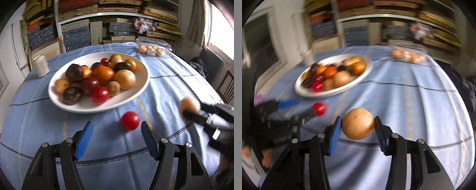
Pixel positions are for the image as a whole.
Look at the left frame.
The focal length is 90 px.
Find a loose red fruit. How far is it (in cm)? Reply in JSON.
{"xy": [130, 120], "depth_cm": 13.0}
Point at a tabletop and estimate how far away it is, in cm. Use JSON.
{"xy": [168, 81], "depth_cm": 23.5}
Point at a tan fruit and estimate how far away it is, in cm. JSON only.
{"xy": [190, 104], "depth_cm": 10.9}
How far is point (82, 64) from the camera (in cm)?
27.3
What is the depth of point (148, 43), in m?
0.381
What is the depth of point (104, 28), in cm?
103.9
